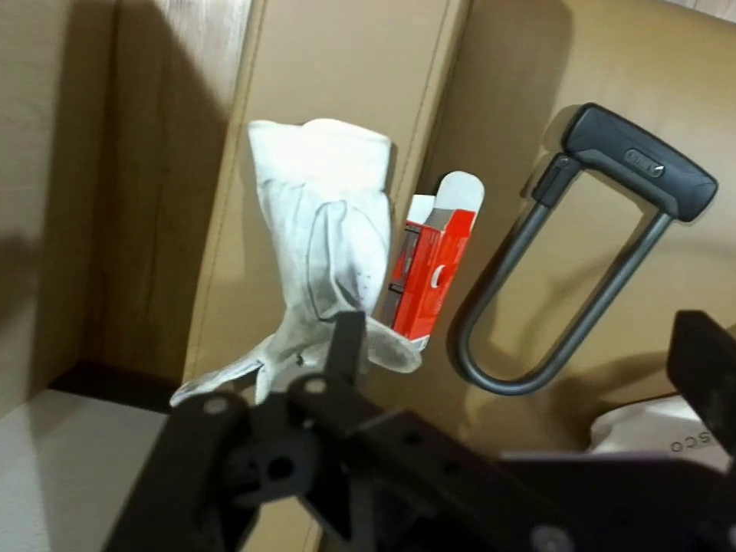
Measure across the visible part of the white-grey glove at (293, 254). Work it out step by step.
True span ~ 12.3 cm
Edge pixels: (290, 125), (296, 367)
Span in the image = sqrt((296 - 290)**2 + (367 - 125)**2) = 242 px
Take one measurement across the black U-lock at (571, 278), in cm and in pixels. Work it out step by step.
True span ~ 27.8 cm
Edge pixels: (504, 394), (655, 136)
Span in the image = sqrt((655 - 504)**2 + (394 - 136)**2) = 299 px
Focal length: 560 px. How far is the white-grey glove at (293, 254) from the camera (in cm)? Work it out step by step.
Distance from the camera = focal length * true span / span in the image = 560 * 12.3 / 242 = 28.5 cm
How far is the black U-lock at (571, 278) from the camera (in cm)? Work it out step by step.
Distance from the camera = focal length * true span / span in the image = 560 * 27.8 / 299 = 52.1 cm
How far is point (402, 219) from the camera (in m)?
0.314
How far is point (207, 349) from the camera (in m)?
0.320
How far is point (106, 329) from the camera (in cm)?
103.1
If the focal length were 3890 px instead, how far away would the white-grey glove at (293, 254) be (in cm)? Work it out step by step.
Distance from the camera = focal length * true span / span in the image = 3890 * 12.3 / 242 = 197.7 cm
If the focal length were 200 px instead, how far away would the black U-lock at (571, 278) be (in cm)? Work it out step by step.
Distance from the camera = focal length * true span / span in the image = 200 * 27.8 / 299 = 18.6 cm
